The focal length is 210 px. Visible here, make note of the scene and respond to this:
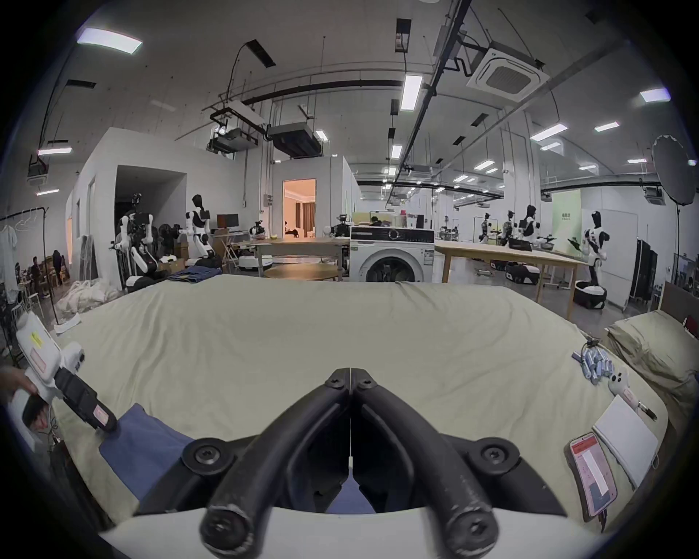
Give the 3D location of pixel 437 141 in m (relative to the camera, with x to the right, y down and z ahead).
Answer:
(3.791, -5.973, 7.163)

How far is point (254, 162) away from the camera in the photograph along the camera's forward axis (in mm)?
5233

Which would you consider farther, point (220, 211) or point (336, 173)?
point (336, 173)

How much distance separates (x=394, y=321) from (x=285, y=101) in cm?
755.5

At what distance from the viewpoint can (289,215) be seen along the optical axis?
6.845m

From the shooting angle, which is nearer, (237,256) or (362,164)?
(237,256)

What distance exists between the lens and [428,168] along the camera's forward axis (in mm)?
7099

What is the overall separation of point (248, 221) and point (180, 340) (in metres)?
6.163

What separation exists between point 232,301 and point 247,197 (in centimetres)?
605.9

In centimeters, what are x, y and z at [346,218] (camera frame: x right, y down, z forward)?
(-4.8, -85.5, 279.7)

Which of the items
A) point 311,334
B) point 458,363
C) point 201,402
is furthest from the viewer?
point 311,334

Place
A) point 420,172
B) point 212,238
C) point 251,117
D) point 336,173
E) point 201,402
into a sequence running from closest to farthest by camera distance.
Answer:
point 201,402 → point 251,117 → point 212,238 → point 336,173 → point 420,172

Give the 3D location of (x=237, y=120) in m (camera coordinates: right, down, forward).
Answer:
(-2.932, -4.181, 3.856)

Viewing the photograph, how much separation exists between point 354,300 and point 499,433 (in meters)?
0.621

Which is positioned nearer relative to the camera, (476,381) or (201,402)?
(201,402)

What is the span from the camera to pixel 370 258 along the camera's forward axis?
140.4cm

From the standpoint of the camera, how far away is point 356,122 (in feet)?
21.606

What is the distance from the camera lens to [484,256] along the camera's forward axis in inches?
49.51

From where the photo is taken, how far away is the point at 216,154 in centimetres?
430.7

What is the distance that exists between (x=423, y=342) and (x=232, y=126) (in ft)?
21.214

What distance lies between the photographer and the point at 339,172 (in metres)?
5.868

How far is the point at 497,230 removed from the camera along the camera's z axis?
5.381 m

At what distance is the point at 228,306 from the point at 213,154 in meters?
5.992
